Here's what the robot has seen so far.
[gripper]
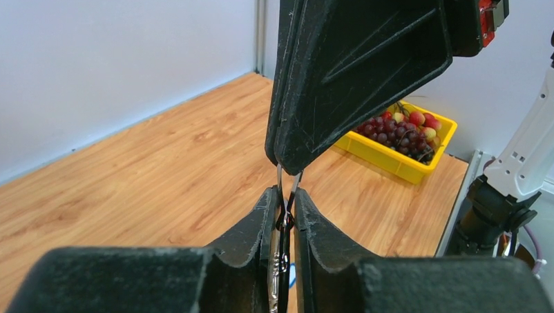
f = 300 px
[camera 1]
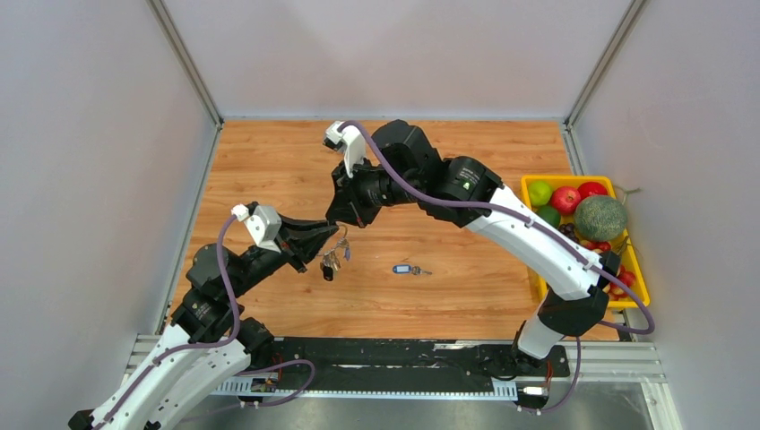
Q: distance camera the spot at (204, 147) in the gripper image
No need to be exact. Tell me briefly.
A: The camera is 27 inches from the spot at (204, 147) in the gripper image.
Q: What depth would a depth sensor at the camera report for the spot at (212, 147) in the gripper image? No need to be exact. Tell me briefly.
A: Close to 27 inches.
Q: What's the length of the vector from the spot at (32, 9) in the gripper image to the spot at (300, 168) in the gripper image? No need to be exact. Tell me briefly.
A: Around 25 inches, point to point.
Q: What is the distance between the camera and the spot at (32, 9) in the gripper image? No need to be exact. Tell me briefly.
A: Around 21 inches.
